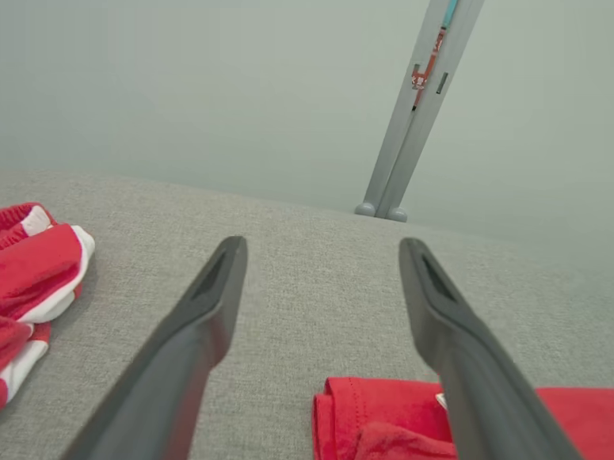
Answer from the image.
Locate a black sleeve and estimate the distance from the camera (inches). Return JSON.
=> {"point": null, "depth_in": null}
ok so the spot at pixel (362, 194) and the spot at pixel (466, 74), which one is further away from the camera in this shot
Return JSON.
=> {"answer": "spot at pixel (362, 194)"}
Where in the image can you see any garment? Return JSON.
=> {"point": [596, 449]}
What distance separates the spot at pixel (290, 224) from the camera? (in inches) Roughly is fine. Return JSON.
=> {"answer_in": 15}
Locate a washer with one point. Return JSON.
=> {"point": null}
